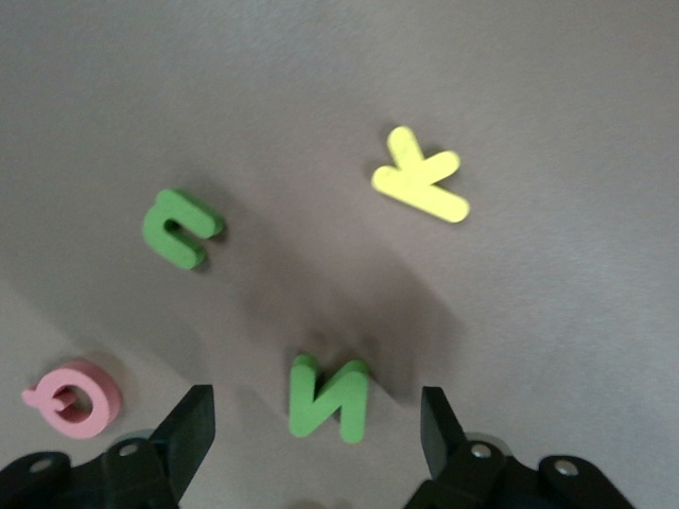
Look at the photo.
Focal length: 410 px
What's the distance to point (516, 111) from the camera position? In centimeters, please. About 13.5 centimeters from the camera.
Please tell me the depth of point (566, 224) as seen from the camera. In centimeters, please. Depth: 14.1 centimeters.
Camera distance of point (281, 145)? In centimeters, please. Point (281, 145) sits about 14.5 centimeters away.
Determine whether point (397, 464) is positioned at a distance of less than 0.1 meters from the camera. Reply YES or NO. NO
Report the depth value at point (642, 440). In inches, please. I'd say 6.2 inches.
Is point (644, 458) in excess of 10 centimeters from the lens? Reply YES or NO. YES
